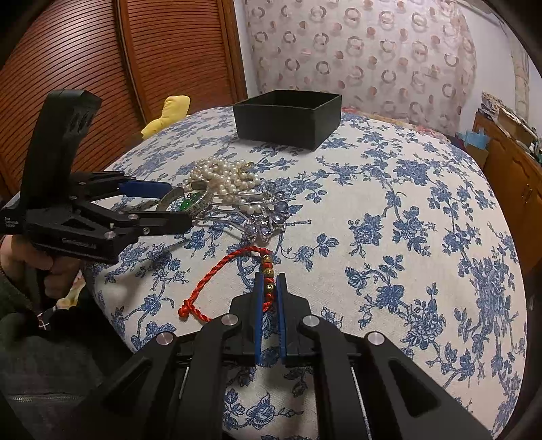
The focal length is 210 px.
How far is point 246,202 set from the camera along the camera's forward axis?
0.18m

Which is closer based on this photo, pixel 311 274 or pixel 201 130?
pixel 311 274

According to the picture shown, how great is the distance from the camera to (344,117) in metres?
0.35

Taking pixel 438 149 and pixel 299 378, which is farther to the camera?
pixel 438 149

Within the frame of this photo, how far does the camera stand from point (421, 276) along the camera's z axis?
0.12m

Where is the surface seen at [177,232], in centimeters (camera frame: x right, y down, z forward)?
(-7.3, 0.3, 15.4)

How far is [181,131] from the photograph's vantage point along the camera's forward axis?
1.294 ft

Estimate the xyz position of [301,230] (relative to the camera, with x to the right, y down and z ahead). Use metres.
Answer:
(0.025, 0.002, 0.163)

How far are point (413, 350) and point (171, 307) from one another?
6.35 inches

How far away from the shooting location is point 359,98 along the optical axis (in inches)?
63.88

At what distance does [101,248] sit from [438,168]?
0.37m

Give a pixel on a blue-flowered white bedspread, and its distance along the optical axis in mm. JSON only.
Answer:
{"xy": [423, 209], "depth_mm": 165}

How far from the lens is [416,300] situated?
10.9cm

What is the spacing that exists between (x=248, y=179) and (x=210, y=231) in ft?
0.26

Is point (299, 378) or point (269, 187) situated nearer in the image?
point (299, 378)

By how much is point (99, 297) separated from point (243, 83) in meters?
2.41

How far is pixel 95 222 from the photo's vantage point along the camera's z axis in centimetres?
9.7

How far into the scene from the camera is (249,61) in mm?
1768
